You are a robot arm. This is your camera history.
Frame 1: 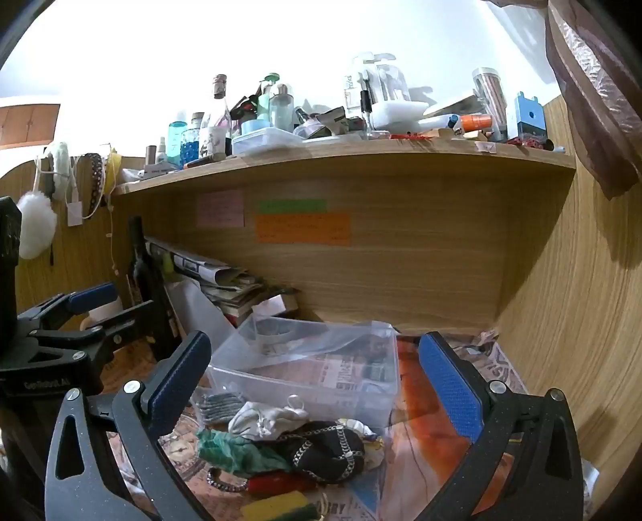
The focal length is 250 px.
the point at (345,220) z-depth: 46.5 centimetres
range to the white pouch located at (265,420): 20.2 centimetres
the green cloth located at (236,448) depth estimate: 19.8 centimetres
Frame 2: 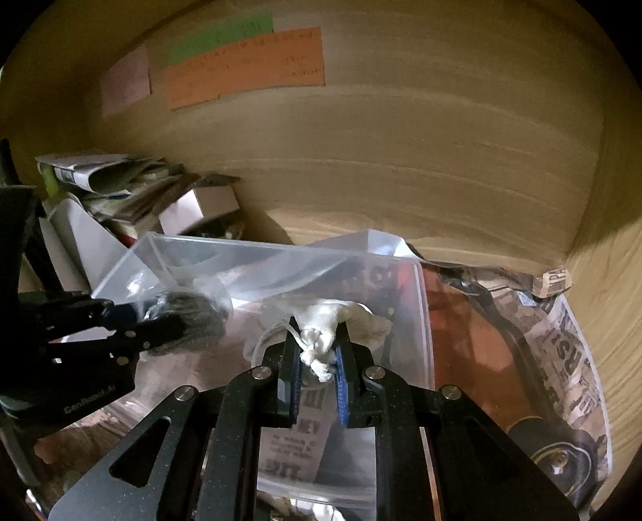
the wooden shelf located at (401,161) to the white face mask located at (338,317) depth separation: 9.9 centimetres
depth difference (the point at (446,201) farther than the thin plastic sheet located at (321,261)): 3.2 centimetres
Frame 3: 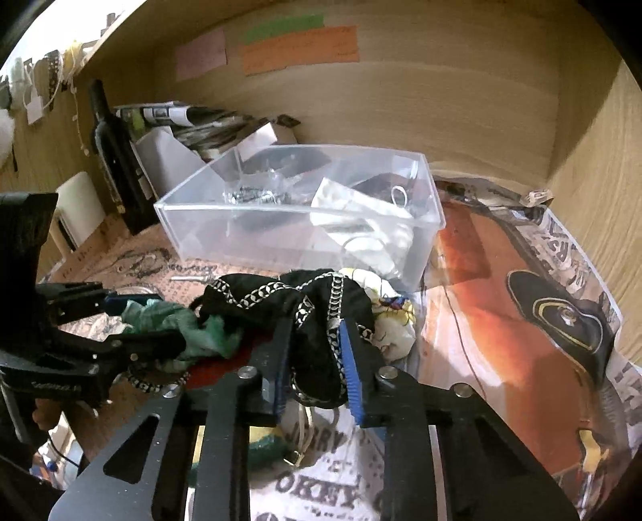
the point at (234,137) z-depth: 34.5 centimetres
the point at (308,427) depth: 12.0 centimetres
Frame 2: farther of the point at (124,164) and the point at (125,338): The point at (124,164)
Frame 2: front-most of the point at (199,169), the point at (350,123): The point at (350,123)
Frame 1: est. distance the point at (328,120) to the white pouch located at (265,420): 29.8 centimetres
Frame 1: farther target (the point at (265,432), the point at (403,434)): The point at (403,434)
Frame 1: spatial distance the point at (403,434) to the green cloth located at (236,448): 20.4 centimetres
